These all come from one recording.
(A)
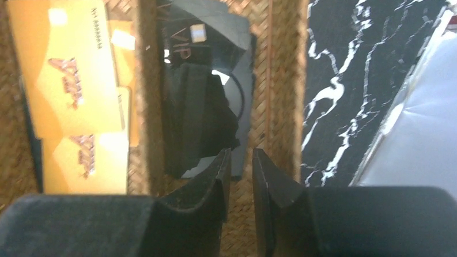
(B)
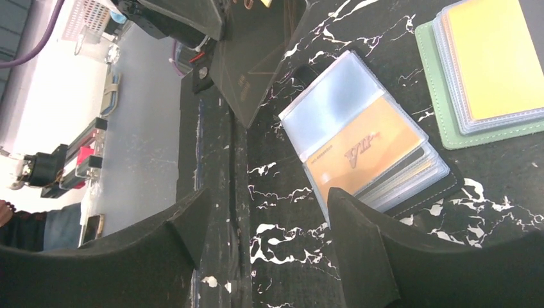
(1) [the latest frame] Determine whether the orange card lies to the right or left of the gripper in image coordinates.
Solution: right
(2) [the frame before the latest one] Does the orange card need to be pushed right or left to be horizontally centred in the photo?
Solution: right
